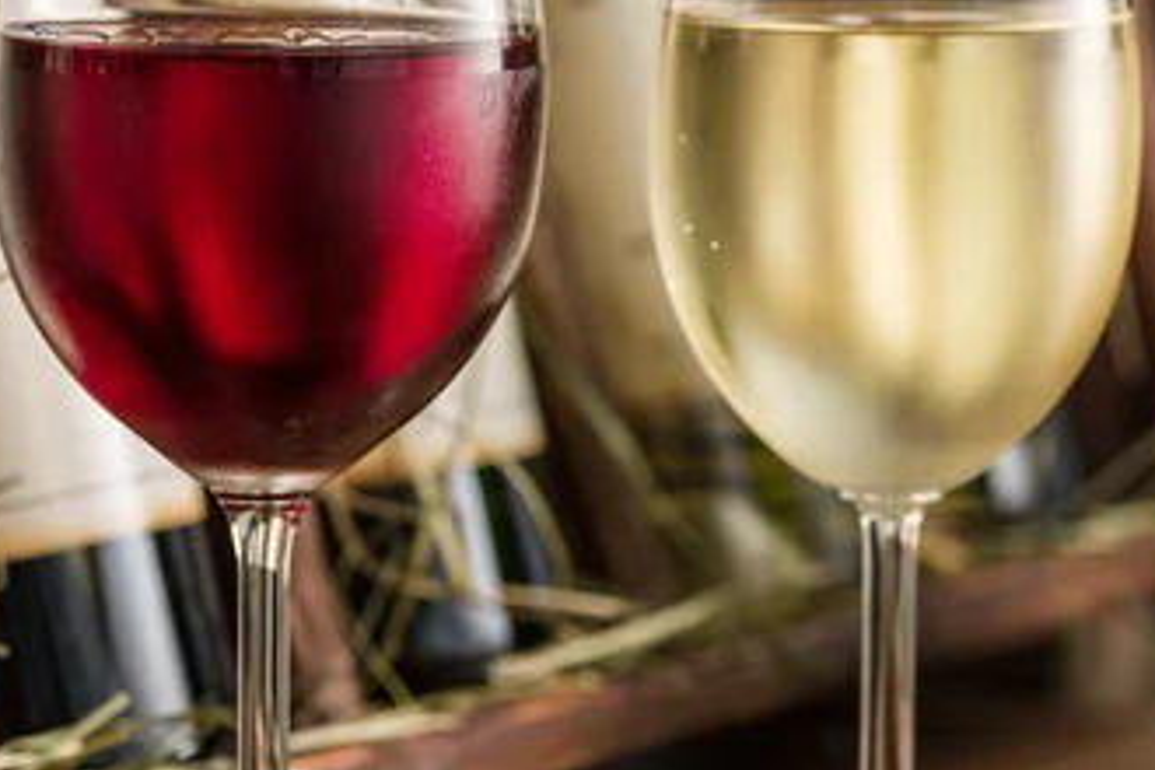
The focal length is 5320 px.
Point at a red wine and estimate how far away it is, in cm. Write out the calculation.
Position in the image: (267, 218)
Opposite edges: (1, 218), (526, 218)
Apparent span = 526 - 1 = 525 px
True span ~ 8.0 cm
Depth = focal length * true span / apparent span = 5320 * 8.0 / 525 = 81.1 cm
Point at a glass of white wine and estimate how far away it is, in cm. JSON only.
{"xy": [897, 162], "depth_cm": 88.0}
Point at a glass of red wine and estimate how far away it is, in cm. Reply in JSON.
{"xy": [260, 113], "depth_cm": 79.6}
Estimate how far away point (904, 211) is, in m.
0.881
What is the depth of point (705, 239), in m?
0.894
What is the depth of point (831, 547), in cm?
111.9
